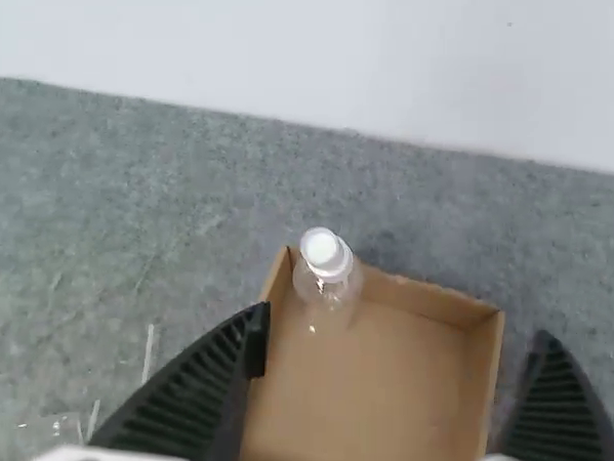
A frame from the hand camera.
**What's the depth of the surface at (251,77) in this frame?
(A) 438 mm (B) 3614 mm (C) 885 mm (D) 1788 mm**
(A) 438 mm

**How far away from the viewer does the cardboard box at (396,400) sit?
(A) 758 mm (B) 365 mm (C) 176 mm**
(B) 365 mm

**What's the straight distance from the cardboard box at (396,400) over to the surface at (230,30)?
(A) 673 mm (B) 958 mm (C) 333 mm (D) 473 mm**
(C) 333 mm

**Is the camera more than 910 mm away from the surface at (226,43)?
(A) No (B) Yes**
(A) No

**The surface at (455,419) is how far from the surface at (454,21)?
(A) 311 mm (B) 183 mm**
(A) 311 mm

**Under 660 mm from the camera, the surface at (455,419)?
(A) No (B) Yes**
(B) Yes

